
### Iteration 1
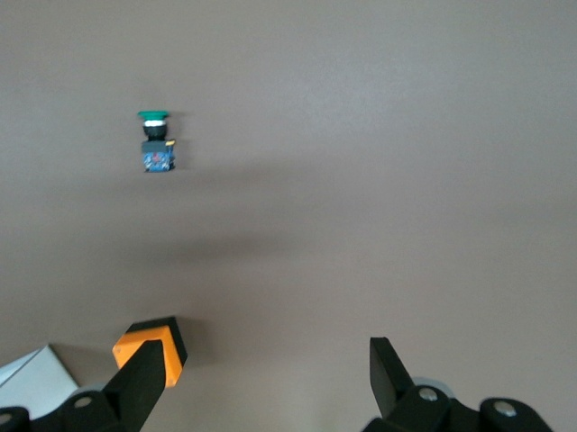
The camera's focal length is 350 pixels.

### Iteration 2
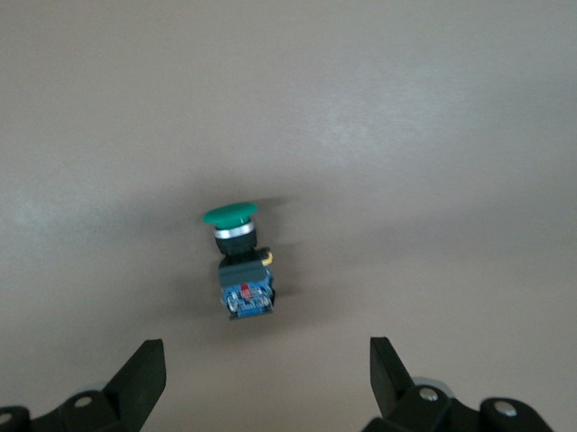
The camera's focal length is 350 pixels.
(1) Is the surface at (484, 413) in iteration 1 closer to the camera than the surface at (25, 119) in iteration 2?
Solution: Yes.
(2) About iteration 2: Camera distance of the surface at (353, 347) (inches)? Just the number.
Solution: 10.9
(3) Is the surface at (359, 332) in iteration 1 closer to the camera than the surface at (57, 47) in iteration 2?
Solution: No.
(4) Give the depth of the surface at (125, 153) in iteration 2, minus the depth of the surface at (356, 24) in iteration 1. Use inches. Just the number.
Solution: -7.3
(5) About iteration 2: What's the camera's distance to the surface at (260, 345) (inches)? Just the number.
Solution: 10.9
